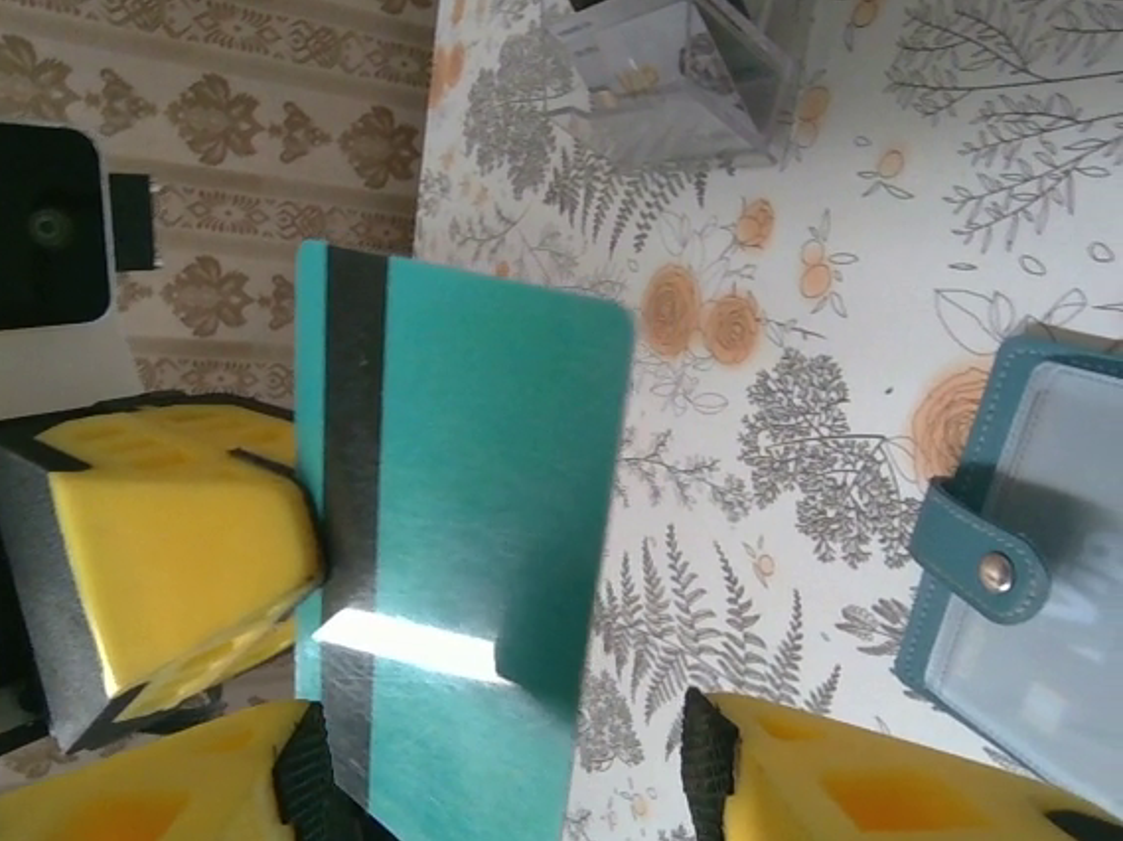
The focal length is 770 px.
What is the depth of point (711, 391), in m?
0.308
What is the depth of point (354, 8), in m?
0.630
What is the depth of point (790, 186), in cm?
27.1
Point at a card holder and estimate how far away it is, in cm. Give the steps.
Pixel: (1015, 626)
Edge pixels: (1009, 342), (1009, 753)
Span in the image = 753 - 342 = 411 px
Physical span: about 10.5 cm
Distance = focal length * physical span / span in the image = 770 * 10.5 / 411 = 19.7 cm
